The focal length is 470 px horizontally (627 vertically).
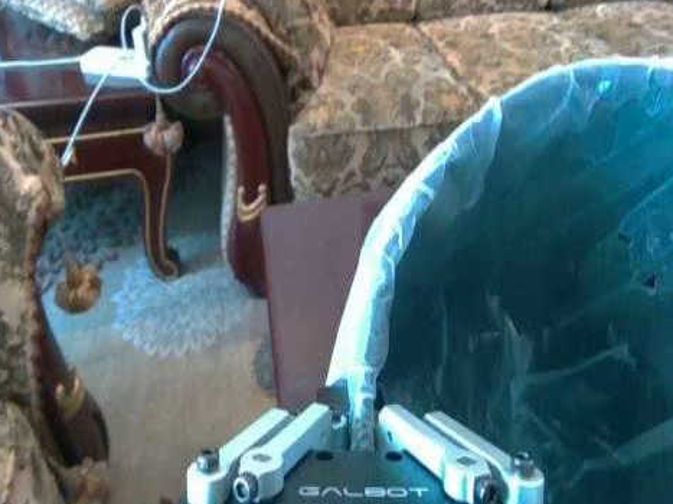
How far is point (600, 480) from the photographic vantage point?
0.974ft

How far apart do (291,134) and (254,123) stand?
0.332 feet

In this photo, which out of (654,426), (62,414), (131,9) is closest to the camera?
(654,426)

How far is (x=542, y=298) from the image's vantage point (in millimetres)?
317

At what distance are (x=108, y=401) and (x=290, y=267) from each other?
2.417 feet

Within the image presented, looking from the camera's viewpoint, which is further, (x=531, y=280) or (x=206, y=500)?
(x=531, y=280)

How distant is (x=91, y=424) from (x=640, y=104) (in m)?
0.993

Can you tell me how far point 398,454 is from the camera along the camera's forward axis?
0.166 metres

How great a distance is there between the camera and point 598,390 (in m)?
0.311

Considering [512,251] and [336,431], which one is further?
[512,251]

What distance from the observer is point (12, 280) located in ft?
2.261

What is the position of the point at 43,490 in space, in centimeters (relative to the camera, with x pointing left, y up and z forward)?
(43.5, -26.6, 68.5)

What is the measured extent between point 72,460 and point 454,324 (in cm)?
84.5

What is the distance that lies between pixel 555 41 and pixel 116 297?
5.008 feet

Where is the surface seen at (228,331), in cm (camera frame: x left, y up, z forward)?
(31.2, -17.4, 135.5)

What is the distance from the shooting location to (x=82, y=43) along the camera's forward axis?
1350 millimetres

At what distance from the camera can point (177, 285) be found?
1454 millimetres

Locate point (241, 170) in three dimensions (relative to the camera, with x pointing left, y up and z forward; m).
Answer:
(0.255, 0.165, 1.255)

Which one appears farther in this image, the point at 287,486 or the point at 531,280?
the point at 531,280

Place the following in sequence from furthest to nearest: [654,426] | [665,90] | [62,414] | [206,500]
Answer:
[62,414] > [654,426] > [665,90] > [206,500]

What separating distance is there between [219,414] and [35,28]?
109.9 cm

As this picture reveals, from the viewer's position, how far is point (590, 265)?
0.307m

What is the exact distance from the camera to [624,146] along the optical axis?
0.867ft
